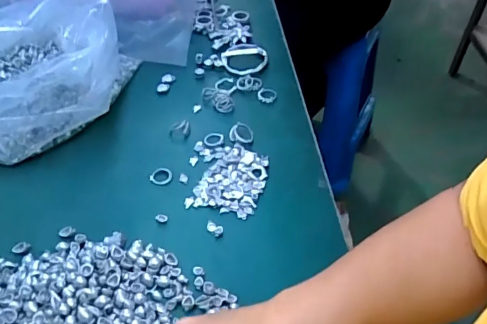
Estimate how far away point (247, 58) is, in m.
0.60
